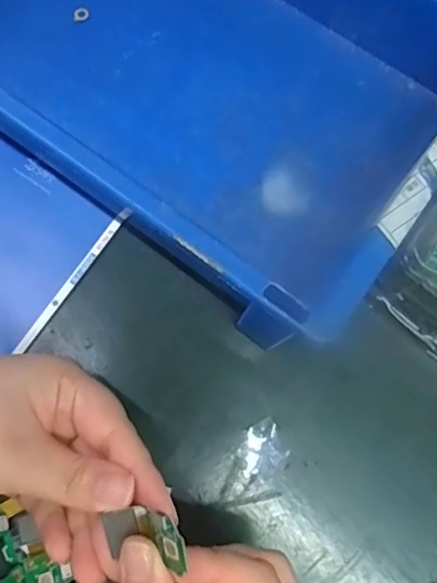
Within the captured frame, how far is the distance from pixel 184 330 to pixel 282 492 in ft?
0.32

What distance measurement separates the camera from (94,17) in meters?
0.34

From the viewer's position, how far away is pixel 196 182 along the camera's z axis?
31.3cm

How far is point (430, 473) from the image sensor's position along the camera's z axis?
301 millimetres

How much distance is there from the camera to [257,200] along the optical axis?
31.1 centimetres

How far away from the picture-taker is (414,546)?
11.49 inches

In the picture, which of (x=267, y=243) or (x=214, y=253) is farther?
(x=267, y=243)

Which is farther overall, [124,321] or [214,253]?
[124,321]

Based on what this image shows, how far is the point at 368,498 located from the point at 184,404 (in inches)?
4.15

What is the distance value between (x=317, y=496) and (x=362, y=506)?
2.3 centimetres

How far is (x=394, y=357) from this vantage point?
315 millimetres

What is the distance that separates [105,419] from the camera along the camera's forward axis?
0.752ft

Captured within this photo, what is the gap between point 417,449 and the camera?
0.30 metres

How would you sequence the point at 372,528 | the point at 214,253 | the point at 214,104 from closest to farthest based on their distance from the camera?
the point at 214,253, the point at 372,528, the point at 214,104

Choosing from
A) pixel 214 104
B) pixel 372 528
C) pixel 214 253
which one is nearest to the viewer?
pixel 214 253

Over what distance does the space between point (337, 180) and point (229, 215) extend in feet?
0.22

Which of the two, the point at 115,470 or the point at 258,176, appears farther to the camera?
the point at 258,176

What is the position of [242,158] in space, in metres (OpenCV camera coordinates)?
(0.013, -0.078, 0.319)

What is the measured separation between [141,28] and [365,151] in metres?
0.16

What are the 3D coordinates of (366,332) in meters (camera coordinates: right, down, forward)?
(0.080, 0.022, 0.314)

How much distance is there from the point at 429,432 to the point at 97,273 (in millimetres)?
199

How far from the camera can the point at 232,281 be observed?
24.5 centimetres

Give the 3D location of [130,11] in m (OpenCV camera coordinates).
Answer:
(-0.056, -0.178, 0.338)
